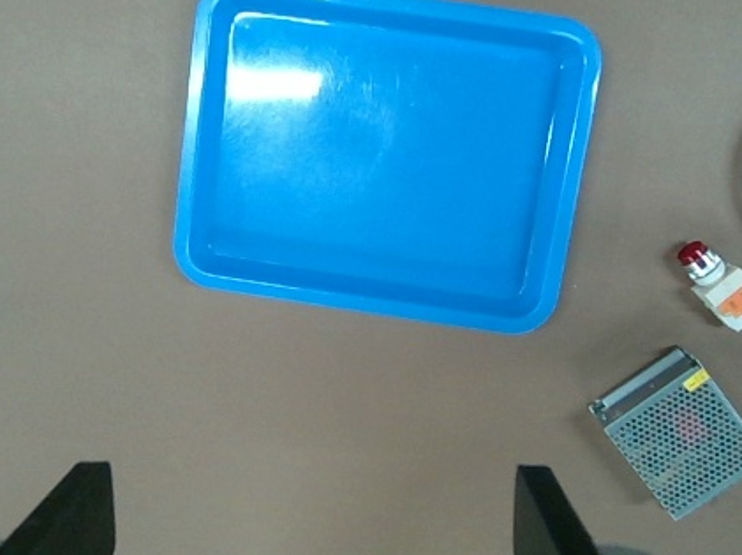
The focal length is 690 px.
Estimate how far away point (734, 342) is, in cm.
61.0
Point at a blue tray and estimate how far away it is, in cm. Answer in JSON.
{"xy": [383, 145], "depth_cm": 59.8}
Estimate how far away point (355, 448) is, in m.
0.644
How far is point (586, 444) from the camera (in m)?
0.632
